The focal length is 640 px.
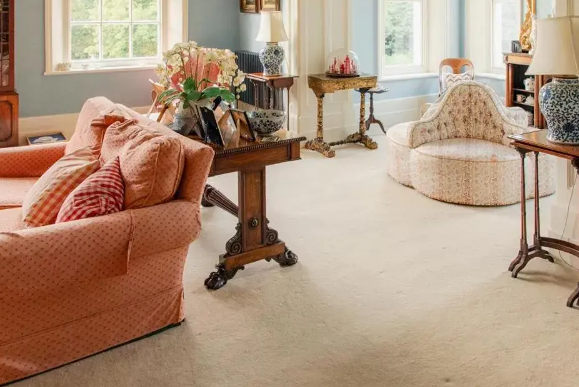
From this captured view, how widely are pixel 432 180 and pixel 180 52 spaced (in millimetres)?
2349

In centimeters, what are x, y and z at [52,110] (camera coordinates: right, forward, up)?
(-264, 735, 93)

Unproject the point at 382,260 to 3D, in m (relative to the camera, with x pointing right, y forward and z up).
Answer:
(0.57, 3.94, -0.41)

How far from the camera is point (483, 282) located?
358cm

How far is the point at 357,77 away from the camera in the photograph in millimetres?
6892

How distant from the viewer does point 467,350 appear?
112 inches

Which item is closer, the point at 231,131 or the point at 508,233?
the point at 231,131

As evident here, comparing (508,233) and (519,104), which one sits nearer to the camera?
(508,233)

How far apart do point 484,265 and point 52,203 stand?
2.41 metres

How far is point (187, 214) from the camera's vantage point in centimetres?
292

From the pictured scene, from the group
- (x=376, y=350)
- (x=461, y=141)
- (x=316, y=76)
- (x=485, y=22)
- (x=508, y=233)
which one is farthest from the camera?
(x=485, y=22)

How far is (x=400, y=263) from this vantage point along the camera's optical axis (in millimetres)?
3881

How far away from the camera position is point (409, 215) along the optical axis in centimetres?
483

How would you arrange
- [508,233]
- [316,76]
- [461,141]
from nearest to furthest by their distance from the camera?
[508,233], [461,141], [316,76]

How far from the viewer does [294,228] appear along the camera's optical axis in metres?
4.60

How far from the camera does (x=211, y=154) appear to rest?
299cm

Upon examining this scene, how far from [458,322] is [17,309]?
197cm

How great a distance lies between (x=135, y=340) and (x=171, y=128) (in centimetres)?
129

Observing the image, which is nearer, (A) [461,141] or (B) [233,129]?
(B) [233,129]

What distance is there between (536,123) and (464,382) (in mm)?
5111

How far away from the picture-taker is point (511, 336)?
295 cm

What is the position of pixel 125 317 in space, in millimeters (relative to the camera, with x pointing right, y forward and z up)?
(-732, 2944, -554)

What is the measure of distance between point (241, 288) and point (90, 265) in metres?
1.06
